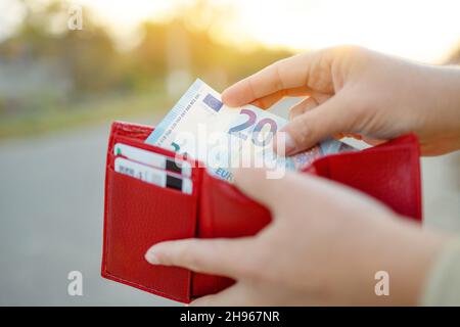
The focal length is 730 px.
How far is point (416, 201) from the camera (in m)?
0.43
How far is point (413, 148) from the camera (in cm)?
42.6
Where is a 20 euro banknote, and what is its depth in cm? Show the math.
Location: (228, 134)
Edges: (163, 120), (349, 150)
Apparent span = √((349 - 163)² + (150 - 120)²) = 188 px
Physical span ≈ 12.9 cm
Distance from the camera = focal length · physical span / apparent span = 730 · 12.9 / 188 = 50.1 cm
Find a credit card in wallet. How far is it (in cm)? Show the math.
Location: (152, 158)
Edges: (113, 147), (190, 171)
Apparent span = √((190 - 113)² + (171 - 147)²) = 81 px
Physical span ≈ 4.8 cm
Distance from the camera = focal length · physical span / apparent span = 730 · 4.8 / 81 = 43.3 cm
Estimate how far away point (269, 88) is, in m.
0.53
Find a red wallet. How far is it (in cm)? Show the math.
Location: (224, 207)
Edges: (104, 235), (417, 168)
Apparent span = √((417 - 104)² + (235 - 168)²) = 320 px
Physical span ≈ 19.1 cm
Distance from the camera = focal length · physical span / apparent span = 730 · 19.1 / 320 = 43.6 cm
